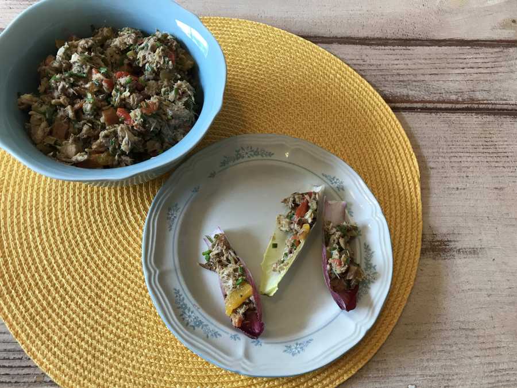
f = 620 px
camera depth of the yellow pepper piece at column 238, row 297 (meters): 0.496
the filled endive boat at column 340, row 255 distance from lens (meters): 0.505
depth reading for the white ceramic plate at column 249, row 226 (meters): 0.534
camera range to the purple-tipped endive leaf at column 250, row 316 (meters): 0.494
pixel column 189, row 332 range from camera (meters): 0.491
